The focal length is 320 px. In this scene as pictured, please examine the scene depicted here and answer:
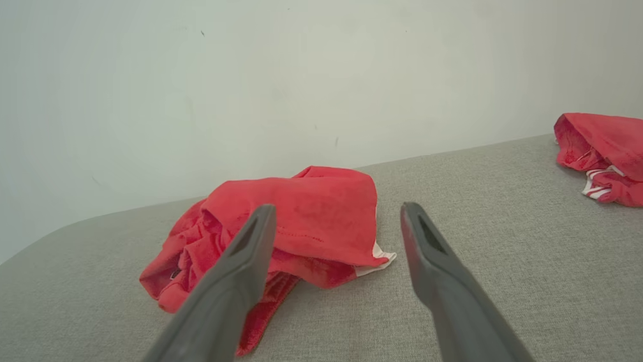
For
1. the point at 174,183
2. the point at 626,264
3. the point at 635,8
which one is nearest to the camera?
the point at 626,264

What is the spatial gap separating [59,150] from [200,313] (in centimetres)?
90.6

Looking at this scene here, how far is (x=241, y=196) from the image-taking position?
0.692 feet

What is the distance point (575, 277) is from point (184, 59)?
0.668m

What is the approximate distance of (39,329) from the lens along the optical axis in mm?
302

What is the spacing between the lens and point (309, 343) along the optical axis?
204mm

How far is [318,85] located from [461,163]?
12.17 inches

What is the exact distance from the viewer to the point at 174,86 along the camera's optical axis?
2.105ft

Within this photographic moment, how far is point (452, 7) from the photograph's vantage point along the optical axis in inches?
19.50

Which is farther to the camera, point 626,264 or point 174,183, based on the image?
point 174,183

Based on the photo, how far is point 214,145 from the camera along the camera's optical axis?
26.63 inches

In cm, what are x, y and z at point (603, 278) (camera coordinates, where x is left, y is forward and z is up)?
(-18.7, 18.2, -6.4)

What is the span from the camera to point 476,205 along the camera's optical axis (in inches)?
11.30

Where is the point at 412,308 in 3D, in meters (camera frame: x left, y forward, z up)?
(-0.063, 0.205, -0.088)

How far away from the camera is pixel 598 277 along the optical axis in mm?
184

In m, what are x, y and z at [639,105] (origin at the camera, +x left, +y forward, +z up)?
(-0.550, 0.484, 0.134)

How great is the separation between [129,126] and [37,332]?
492mm

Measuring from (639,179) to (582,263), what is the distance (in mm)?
108

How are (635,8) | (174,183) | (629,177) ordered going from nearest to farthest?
(629,177) → (635,8) → (174,183)

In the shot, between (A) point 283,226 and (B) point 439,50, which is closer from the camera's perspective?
(A) point 283,226

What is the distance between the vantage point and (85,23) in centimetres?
62.7

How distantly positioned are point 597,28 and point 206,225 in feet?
2.074
